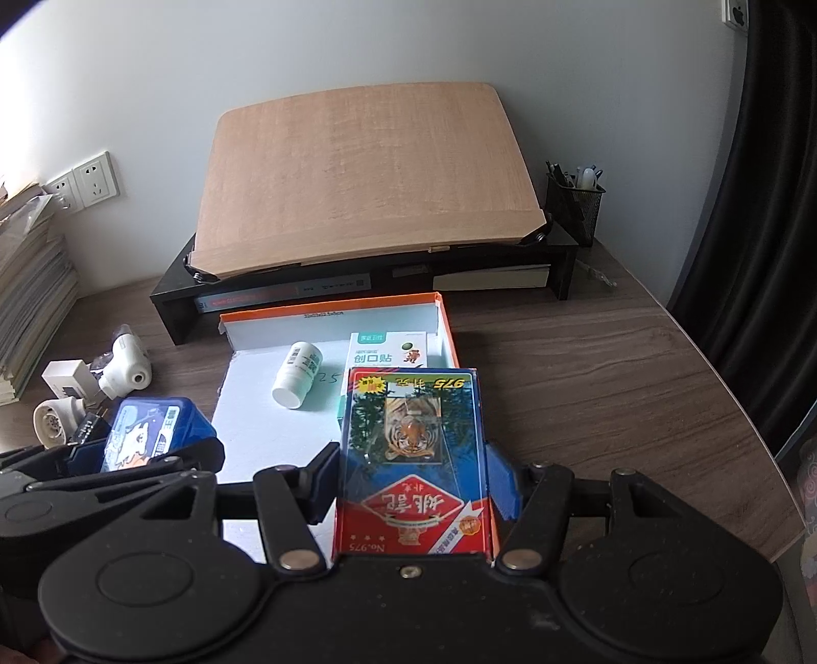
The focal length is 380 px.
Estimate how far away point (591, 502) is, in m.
0.085
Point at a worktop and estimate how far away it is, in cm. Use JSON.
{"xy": [587, 383], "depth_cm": 33.3}
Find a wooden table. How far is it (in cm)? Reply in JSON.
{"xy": [587, 358], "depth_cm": 35.8}
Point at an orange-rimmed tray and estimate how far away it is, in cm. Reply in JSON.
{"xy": [445, 327], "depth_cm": 32.7}
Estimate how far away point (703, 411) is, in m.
0.294
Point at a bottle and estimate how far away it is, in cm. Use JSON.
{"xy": [299, 376], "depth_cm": 31.3}
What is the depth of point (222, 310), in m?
0.447
